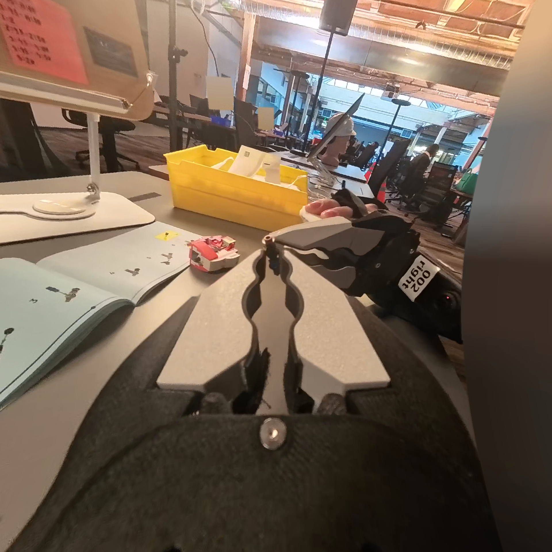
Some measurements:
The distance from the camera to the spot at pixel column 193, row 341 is 0.08 m.
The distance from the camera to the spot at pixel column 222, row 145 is 3.30 m.
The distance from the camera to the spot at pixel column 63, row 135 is 3.52 m.
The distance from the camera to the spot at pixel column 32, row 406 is 0.15 m.
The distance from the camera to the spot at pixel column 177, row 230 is 0.41 m.
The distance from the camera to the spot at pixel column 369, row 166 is 4.61 m.
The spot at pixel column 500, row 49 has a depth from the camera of 3.94 m.
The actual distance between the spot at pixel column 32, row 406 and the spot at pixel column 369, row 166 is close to 5.39 m.
